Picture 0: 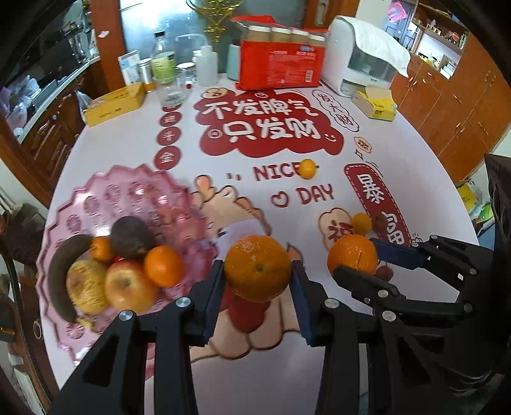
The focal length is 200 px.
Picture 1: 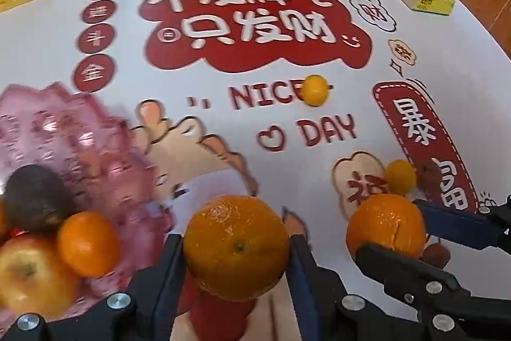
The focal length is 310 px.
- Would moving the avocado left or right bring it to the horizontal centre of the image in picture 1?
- right
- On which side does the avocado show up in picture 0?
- left
